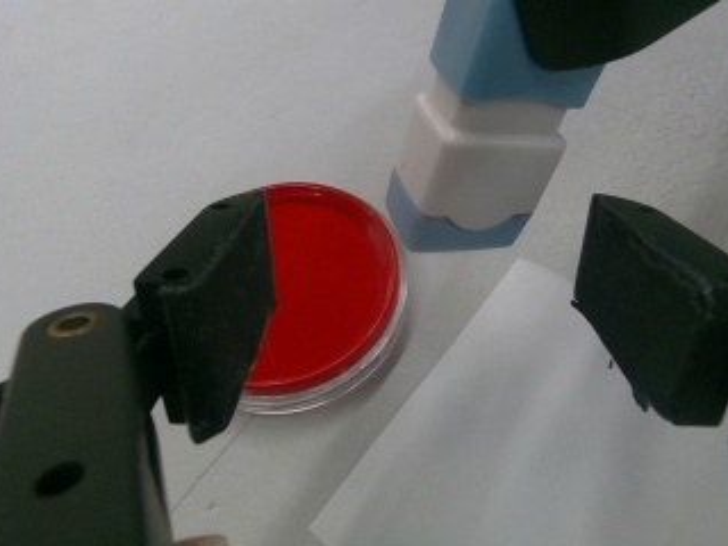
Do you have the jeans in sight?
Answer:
no
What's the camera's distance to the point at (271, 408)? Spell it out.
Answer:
one hundred forty-nine millimetres
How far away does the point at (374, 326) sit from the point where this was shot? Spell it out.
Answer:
one hundred forty-seven millimetres
